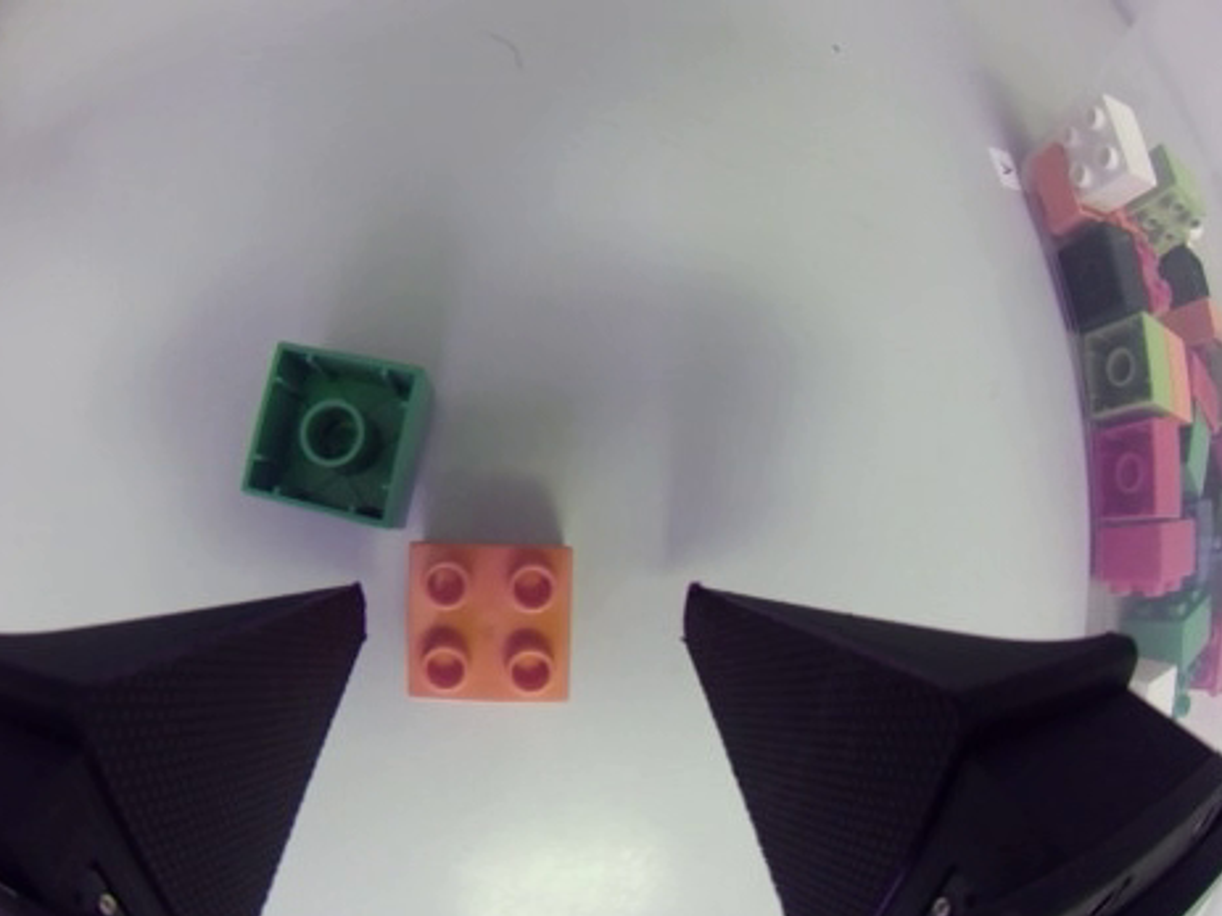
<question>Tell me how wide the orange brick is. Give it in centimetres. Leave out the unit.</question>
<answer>3</answer>
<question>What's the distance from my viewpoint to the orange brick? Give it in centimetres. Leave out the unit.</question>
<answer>11</answer>
